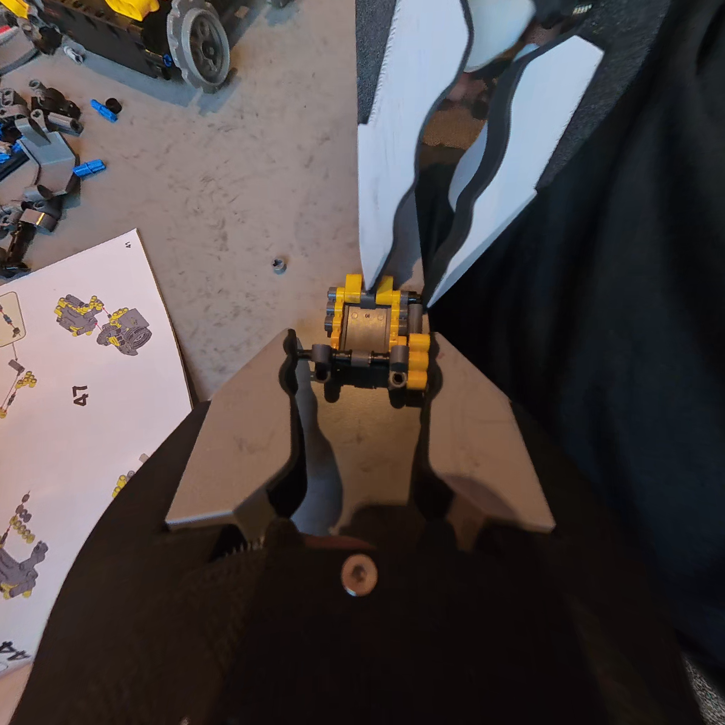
lens-to-yellow-and-grey brick assembly at pixel (x=372, y=338) distance: 15 cm
the counter at pixel (x=234, y=176) depth value: 18 cm
farther item, pixel (x=67, y=53) vs pixel (x=257, y=506): pixel (x=67, y=53)
farther object (pixel (x=15, y=133) | pixel (x=47, y=383)): pixel (x=15, y=133)
pixel (x=391, y=108) observed depth: 10 cm
deeper object, pixel (x=133, y=377) vs pixel (x=575, y=343): pixel (x=133, y=377)
true distance the yellow-and-grey brick assembly at pixel (x=372, y=338) to the counter at pixel (x=234, y=176): 13 cm
